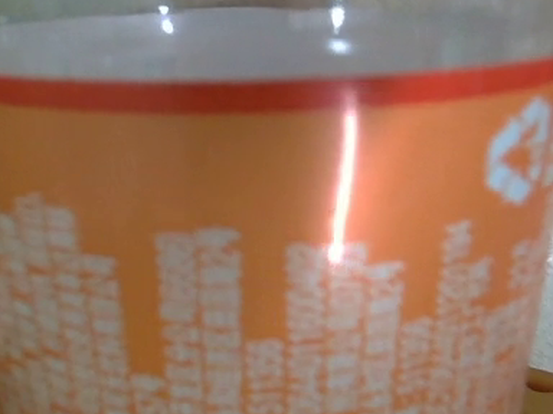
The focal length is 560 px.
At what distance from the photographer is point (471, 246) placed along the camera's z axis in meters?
0.050

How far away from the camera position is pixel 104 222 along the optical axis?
0.045 meters

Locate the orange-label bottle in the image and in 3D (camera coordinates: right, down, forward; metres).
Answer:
(254, 315), at (-0.002, 0.009, 0.046)

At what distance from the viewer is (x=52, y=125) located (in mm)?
43

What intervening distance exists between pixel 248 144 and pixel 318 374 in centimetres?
2.1

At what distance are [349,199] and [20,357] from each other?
1.38 inches

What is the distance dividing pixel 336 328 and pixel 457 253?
1.2 centimetres

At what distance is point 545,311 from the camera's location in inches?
4.06

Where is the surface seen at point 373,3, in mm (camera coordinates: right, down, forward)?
(14, -29, 79)

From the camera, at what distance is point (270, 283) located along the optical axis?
0.150 feet

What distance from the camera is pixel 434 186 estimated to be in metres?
0.047

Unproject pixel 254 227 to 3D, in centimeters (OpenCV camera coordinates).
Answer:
(-0.2, 0.2, 4.4)

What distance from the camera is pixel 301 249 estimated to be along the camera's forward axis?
0.148 ft

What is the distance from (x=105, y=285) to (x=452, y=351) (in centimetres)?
3.2

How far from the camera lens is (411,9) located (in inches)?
3.15
